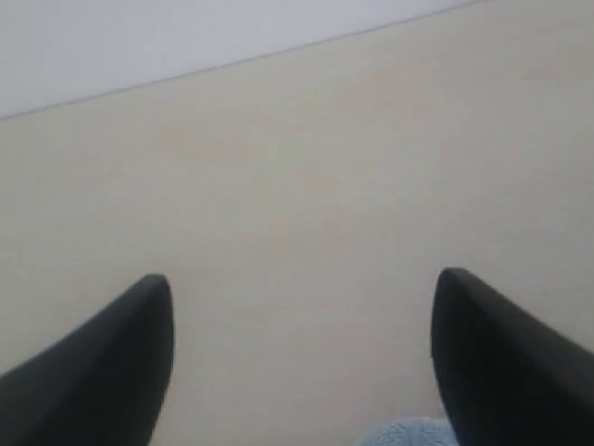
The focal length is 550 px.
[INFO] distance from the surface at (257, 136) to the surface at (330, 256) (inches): 4.8
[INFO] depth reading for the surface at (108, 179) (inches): 16.3
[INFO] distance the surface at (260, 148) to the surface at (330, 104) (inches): 2.5
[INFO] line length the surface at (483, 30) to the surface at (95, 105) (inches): 12.8
